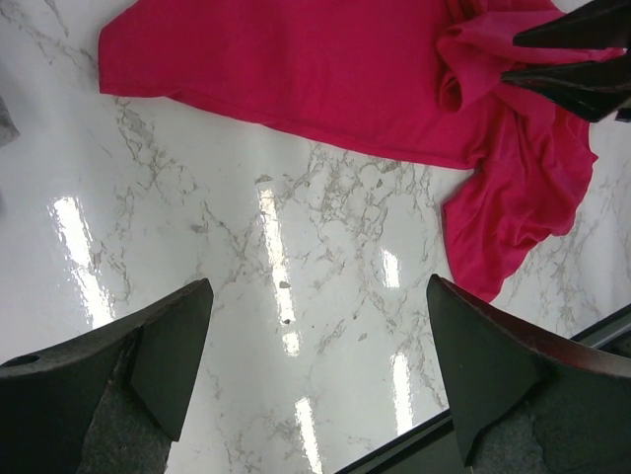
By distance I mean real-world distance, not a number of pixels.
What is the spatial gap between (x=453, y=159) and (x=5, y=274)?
379 millimetres

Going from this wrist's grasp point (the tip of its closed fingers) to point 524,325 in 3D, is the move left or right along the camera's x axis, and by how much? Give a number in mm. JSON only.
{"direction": "right", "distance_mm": 53}

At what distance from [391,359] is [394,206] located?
16.2cm

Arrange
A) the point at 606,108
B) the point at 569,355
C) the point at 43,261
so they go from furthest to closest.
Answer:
the point at 606,108 → the point at 43,261 → the point at 569,355

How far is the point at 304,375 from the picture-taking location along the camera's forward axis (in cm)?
35.9

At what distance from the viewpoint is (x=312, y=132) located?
31.6 centimetres

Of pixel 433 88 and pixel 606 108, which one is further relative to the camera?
pixel 433 88

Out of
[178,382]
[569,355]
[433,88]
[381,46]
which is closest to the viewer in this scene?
[569,355]

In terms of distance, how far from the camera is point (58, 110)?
24.0 cm

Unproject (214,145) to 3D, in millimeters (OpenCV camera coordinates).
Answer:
(-79, -69, 287)

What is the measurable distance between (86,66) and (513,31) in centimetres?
34.5

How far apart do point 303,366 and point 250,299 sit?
0.087 metres

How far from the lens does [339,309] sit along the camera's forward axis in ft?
1.193

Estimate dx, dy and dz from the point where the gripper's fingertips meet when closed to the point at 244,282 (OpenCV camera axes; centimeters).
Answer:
(-6.1, 1.8, 16.6)

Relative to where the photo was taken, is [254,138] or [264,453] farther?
[264,453]

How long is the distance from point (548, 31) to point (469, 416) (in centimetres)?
29.6

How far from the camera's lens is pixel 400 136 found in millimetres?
358

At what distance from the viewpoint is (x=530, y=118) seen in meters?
0.393

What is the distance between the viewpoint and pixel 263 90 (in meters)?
0.292

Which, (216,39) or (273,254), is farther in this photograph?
(273,254)

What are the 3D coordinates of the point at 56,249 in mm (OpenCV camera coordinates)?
(-174, 7, 252)

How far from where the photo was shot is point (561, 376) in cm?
6.6

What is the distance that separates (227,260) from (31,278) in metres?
0.128

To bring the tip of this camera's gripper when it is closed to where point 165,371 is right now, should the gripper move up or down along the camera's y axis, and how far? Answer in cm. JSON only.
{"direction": "down", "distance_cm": 1.8}

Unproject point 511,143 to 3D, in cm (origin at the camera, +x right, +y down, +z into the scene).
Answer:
(20.0, -10.0, 40.5)

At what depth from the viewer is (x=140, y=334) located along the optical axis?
9.2 cm

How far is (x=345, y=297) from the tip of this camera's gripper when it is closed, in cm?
22.0
